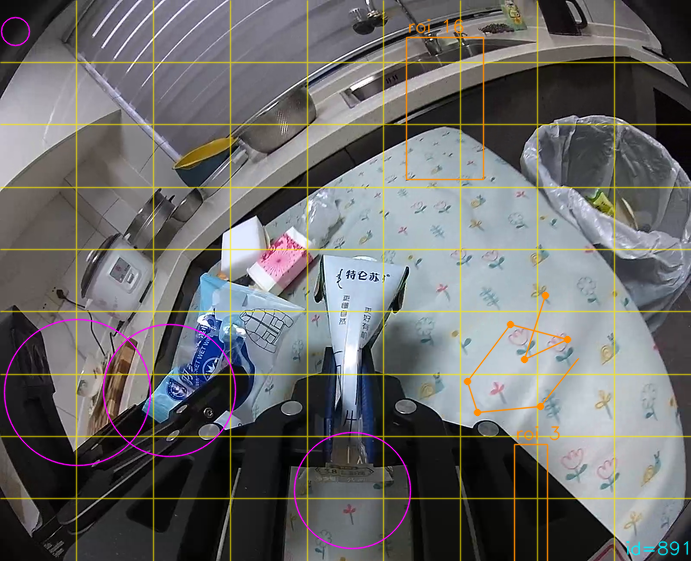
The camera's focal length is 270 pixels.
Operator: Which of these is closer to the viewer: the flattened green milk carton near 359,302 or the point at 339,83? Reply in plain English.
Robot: The flattened green milk carton near 359,302 is the nearer one.
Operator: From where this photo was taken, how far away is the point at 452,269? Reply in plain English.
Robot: It's 222 mm away.
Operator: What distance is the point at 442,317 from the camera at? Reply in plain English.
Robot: I'd estimate 202 mm.
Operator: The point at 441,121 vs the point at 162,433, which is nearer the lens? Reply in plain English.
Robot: The point at 162,433 is closer.
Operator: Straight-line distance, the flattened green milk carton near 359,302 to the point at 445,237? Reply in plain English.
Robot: Somewhere around 167 mm.
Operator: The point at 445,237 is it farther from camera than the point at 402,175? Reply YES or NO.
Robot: NO
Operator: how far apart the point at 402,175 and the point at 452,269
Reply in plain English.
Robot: The distance is about 195 mm.
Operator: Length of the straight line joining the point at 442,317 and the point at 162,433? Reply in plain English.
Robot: About 200 mm, straight-line.
